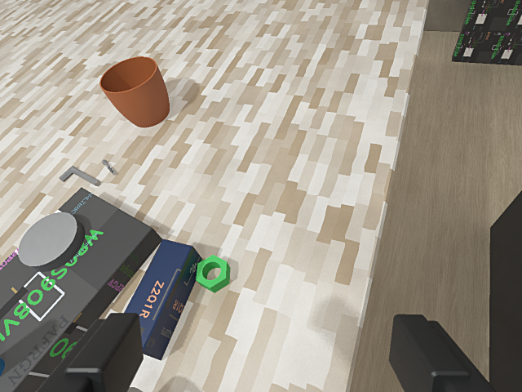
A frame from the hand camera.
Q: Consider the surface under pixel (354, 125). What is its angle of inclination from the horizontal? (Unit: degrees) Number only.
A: 0
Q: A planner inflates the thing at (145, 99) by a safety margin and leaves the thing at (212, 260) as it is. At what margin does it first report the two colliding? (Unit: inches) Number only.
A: 6.3
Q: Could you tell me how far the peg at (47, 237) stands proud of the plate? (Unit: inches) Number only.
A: 0.4
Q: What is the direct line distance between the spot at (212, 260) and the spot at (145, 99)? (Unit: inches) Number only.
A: 6.5
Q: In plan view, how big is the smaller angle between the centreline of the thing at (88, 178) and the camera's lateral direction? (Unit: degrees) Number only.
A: 32
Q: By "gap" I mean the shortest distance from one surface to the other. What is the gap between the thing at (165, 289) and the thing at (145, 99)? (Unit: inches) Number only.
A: 5.6
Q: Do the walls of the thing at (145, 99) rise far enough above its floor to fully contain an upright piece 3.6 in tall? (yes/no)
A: no
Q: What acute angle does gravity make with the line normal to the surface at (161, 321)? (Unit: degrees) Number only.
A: 89
